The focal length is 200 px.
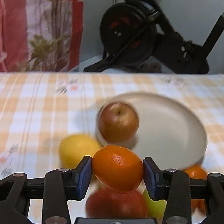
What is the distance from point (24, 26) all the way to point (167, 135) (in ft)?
2.175

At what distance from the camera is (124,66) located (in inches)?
62.82

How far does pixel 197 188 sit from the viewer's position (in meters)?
0.094

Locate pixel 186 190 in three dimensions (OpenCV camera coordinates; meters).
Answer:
(0.032, 0.034, 0.081)

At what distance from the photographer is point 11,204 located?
0.067 meters

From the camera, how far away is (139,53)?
1418 mm

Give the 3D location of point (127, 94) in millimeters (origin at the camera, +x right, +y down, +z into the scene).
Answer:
(30, -34, 409)

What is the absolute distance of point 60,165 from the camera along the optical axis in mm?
290

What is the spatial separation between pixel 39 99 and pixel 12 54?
1.381 ft

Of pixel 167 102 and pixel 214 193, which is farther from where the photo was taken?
pixel 167 102

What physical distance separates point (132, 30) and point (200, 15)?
52.3 centimetres

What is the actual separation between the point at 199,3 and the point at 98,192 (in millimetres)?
1484

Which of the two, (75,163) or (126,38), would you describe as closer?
(75,163)

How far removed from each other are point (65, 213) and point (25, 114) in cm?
33.7

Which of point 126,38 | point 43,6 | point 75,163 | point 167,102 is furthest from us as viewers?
point 126,38

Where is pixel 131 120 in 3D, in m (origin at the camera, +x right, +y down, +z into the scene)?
(0.029, 0.013, 0.304)

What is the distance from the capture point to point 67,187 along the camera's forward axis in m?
0.098

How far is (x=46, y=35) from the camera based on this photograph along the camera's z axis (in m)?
0.828

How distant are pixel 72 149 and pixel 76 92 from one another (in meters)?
0.207

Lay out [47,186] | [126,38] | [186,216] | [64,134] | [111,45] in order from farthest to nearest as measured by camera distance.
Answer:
[111,45] > [126,38] > [64,134] > [47,186] > [186,216]

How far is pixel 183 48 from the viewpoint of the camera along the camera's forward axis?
1023 mm

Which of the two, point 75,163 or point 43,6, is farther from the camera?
point 43,6

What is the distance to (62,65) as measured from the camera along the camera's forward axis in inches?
39.58
